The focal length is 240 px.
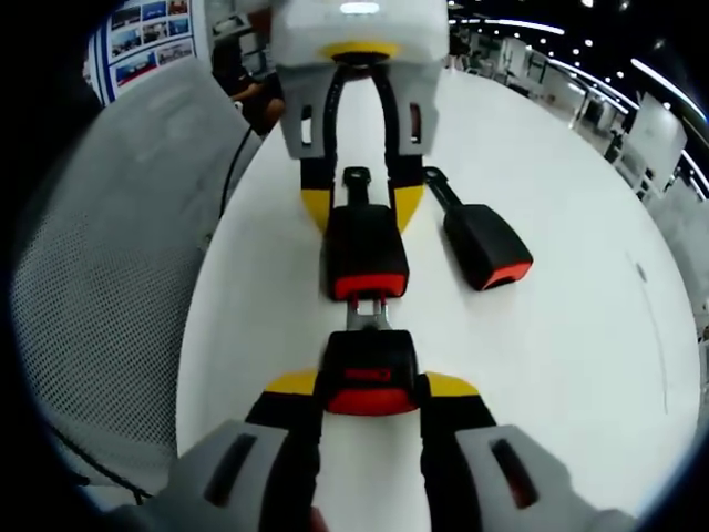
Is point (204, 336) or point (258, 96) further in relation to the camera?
point (258, 96)

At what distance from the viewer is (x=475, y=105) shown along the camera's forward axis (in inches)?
18.08

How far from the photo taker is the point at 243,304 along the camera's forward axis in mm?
156

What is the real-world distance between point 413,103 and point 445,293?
13.0 cm

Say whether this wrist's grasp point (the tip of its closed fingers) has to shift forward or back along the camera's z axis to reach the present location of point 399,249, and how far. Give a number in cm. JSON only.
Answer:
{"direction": "forward", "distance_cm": 2.0}

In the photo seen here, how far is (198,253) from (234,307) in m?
0.101

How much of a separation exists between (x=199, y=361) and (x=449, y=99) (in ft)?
2.342

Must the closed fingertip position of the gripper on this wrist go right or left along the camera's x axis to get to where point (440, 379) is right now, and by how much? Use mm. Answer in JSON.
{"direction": "right", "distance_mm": 32}

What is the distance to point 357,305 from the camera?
146 mm

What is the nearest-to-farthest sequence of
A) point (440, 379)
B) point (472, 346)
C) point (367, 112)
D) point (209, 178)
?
point (440, 379), point (472, 346), point (209, 178), point (367, 112)

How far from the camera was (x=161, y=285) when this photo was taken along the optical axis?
0.154m

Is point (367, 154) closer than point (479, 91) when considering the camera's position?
Yes

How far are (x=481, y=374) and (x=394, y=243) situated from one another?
0.342 ft

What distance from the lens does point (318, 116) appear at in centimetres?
11.5

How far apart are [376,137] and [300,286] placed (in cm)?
24.6

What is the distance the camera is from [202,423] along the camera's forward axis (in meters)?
0.106

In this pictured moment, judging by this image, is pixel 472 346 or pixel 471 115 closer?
pixel 472 346

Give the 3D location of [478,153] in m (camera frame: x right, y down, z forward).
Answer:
(0.172, -0.176, 0.284)

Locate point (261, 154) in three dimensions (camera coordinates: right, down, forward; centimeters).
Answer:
(-13.7, -16.3, 27.4)

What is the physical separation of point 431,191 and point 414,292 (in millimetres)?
121

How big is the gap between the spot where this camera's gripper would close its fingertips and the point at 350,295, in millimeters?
54

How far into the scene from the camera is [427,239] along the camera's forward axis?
189mm

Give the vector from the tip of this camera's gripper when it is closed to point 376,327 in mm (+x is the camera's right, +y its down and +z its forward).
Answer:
(5, -28, 14)

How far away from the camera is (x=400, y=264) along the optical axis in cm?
14.0

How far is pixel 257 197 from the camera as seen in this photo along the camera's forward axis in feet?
0.726

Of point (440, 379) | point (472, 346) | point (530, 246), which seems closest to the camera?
point (440, 379)

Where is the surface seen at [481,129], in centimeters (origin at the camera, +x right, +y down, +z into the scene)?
(23.3, -27.9, 35.0)
